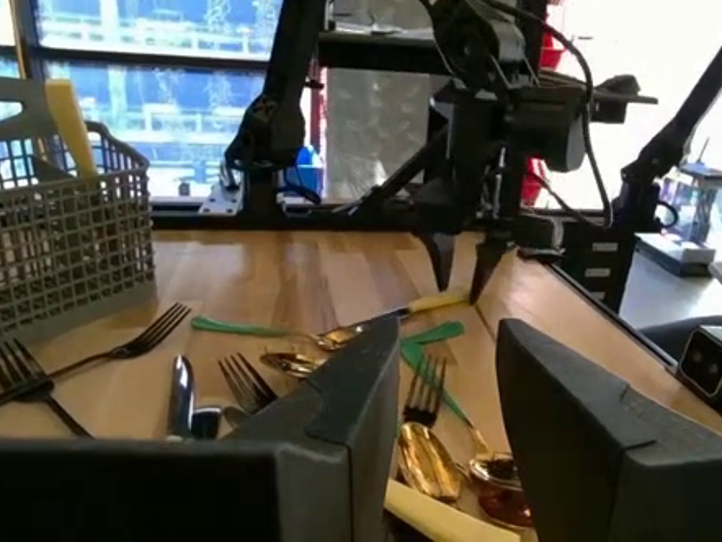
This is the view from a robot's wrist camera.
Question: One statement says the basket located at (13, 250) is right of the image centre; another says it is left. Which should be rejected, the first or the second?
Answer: The first

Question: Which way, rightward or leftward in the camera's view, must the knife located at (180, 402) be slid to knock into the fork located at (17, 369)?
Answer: Leftward

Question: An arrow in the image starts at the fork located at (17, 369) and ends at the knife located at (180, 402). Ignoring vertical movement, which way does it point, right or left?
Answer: Right

